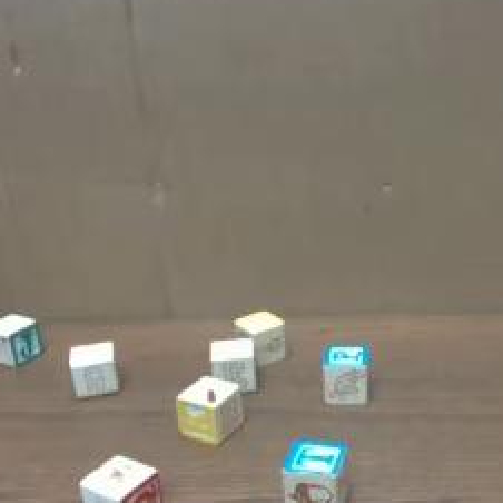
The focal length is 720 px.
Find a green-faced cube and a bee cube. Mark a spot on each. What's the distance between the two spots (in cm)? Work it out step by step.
Green-faced cube: pixel (12, 334), depth: about 56.8 cm
Bee cube: pixel (312, 470), depth: about 38.4 cm
Offset across the image: about 24.7 cm
Depth offset = 56.8 - 38.4 = 18.4 cm
Total distance = sqrt(offset across the image^2 + depth offset^2) = sqrt(24.7^2 + 18.4^2) = 30.8 cm
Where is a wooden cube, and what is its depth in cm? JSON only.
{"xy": [121, 490], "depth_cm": 37.7}
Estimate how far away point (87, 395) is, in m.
0.528
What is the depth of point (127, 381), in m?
0.549
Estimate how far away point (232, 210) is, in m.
0.612
